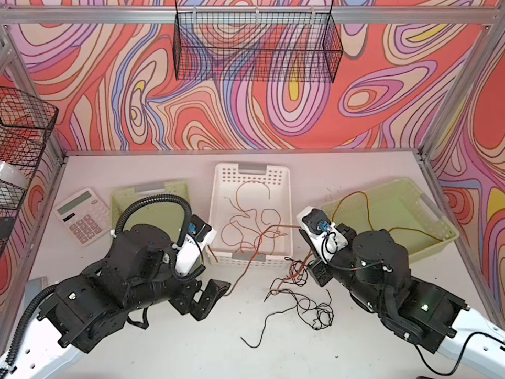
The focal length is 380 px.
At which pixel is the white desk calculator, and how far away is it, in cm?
(84, 213), 105.1 cm
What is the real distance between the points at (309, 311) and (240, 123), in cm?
60.2
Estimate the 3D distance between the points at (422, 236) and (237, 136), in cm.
61.4
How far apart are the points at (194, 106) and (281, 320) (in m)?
0.65
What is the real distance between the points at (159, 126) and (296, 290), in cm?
64.9
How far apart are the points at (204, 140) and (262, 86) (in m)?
0.26
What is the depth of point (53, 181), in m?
1.22
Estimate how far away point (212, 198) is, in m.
1.02
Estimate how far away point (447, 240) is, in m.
0.97
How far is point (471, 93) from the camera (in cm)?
107.2
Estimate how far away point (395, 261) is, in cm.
50.6
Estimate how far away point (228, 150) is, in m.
1.28
